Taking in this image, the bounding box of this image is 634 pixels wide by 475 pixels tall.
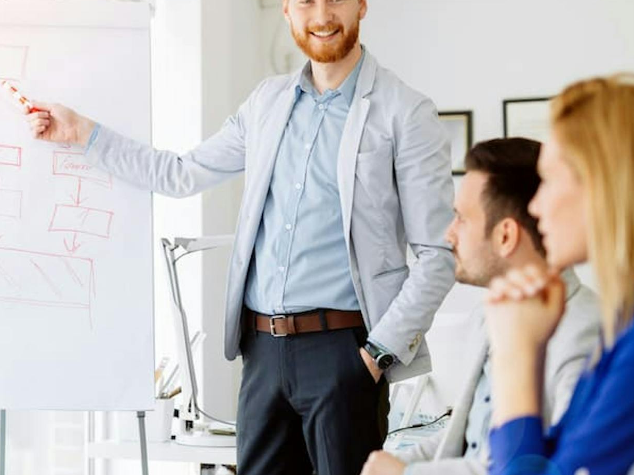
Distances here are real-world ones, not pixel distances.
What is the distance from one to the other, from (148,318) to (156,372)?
98cm

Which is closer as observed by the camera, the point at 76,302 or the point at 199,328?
the point at 76,302

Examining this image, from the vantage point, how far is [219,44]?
15.3ft

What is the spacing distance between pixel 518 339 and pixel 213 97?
347cm

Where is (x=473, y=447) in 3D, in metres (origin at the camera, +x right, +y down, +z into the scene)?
(0.24, 0.32, 1.66)

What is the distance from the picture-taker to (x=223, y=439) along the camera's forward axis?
3.40 metres

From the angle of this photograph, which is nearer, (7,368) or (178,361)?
(7,368)

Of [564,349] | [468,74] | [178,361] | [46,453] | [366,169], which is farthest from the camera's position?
[468,74]

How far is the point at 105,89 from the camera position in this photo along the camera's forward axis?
2692 millimetres

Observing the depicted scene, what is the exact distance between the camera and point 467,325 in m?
3.79

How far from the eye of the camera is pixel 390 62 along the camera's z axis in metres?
5.25

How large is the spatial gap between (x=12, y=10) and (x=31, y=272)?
26.0 inches

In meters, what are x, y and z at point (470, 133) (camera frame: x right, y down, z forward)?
(0.71, -0.48, 5.14)

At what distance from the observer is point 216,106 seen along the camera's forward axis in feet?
15.1

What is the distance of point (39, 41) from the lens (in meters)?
2.68

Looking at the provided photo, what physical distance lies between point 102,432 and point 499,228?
10.1 ft

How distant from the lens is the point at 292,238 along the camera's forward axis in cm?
248

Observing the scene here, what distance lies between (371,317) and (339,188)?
0.29 metres

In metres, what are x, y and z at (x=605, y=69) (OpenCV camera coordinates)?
(1.30, -0.76, 5.00)

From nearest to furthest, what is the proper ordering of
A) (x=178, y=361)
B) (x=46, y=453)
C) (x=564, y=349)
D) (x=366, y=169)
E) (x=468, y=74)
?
(x=564, y=349) < (x=366, y=169) < (x=178, y=361) < (x=46, y=453) < (x=468, y=74)

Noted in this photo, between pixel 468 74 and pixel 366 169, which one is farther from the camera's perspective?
pixel 468 74

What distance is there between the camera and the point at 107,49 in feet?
8.90

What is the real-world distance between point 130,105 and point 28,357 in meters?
0.67
